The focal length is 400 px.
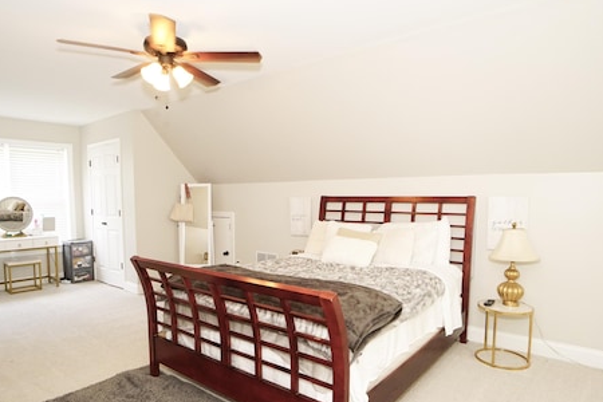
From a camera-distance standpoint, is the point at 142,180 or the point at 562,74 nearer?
the point at 562,74

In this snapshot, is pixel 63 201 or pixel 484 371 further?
pixel 63 201

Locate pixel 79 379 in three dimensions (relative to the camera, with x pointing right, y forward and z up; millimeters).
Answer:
(-1635, 2806, -1319)

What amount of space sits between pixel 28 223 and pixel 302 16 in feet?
16.9

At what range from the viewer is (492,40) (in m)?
2.67

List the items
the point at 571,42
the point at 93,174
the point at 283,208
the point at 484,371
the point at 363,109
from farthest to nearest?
the point at 93,174
the point at 283,208
the point at 363,109
the point at 484,371
the point at 571,42

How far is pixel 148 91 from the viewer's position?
4.38 meters

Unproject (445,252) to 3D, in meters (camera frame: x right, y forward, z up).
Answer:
(1.28, 3.55, -0.46)

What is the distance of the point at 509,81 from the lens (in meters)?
2.85

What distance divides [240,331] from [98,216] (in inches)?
183

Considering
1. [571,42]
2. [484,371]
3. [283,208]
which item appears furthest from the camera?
[283,208]

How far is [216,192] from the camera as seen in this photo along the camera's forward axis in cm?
599

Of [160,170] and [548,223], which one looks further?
[160,170]

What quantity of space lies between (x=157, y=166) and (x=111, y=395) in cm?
357

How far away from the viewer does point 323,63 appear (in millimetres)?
3383

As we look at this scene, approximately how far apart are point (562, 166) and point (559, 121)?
45 centimetres

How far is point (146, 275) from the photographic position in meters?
2.73

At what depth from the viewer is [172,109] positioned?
487cm

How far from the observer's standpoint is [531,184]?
339cm

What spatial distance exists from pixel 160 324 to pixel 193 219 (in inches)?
114

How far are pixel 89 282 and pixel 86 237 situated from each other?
2.55ft

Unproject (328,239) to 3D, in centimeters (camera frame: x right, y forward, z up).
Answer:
(26, 386, -38)

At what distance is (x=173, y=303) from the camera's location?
2631 mm
